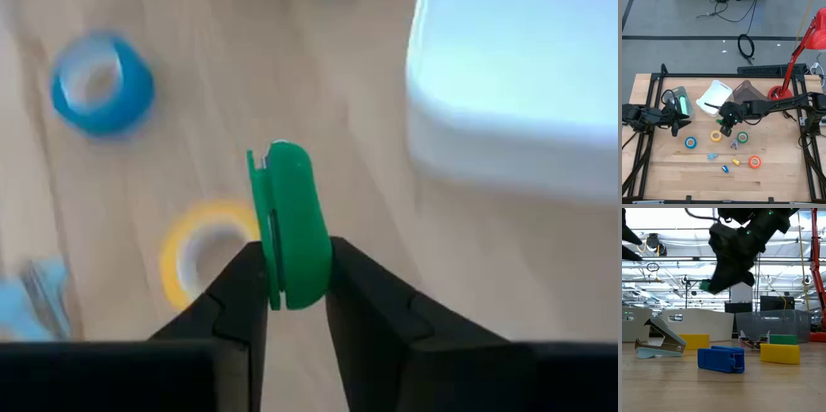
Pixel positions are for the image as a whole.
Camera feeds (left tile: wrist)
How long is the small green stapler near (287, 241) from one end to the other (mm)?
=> My estimate is 38 millimetres.
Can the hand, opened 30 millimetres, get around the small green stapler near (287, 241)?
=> yes
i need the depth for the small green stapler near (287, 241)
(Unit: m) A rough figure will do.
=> It's about 0.09 metres away.
